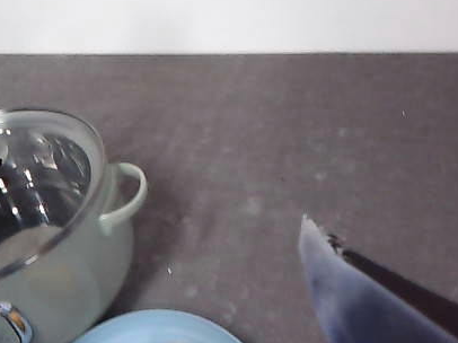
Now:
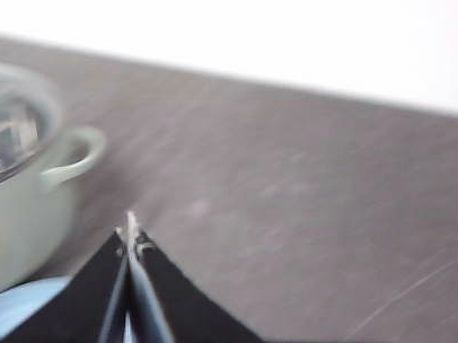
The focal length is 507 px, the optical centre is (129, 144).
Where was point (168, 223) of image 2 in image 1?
[226, 229]
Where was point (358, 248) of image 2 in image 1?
[425, 224]
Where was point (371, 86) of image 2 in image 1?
[405, 37]
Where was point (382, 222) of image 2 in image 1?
[445, 190]
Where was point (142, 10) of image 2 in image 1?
[153, 3]
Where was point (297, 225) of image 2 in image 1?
[357, 208]
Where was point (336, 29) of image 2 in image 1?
out of view
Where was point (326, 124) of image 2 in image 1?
[366, 89]
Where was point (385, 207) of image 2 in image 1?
[445, 172]
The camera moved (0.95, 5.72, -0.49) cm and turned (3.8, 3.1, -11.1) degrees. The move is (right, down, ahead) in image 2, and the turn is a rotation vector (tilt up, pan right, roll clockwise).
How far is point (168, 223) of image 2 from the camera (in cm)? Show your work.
Match in image 1: (226, 229)
Lens distortion: small
With the camera's turn undone = (226, 229) rotated by (-3.8, -3.1, 11.1) degrees = (178, 278)
Shift in y = 278 - 223 = 55 px
Pixels from centre = 278 - 144 = 134 px
Depth = (focal length * move down - pixels from centre * move ahead) / shift = (507 * 5.72 - 134 * (-0.49)) / 55 = (2900.04 - (-65.66)) / 55 = 2965.7 / 55 = 53.9 cm
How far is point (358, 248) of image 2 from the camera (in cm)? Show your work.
Match in image 1: (425, 224)
Lens distortion: small
With the camera's turn undone = (425, 224) rotated by (-3.8, -3.1, 11.1) degrees = (370, 308)
Shift in y = 308 - 248 = 60 px
Pixels from centre = 308 - 144 = 164 px
Depth = (focal length * move down - pixels from centre * move ahead) / shift = (507 * 5.72 - 164 * (-0.49)) / 60 = (2900.04 - (-80.36)) / 60 = 2980.4 / 60 = 49.7 cm
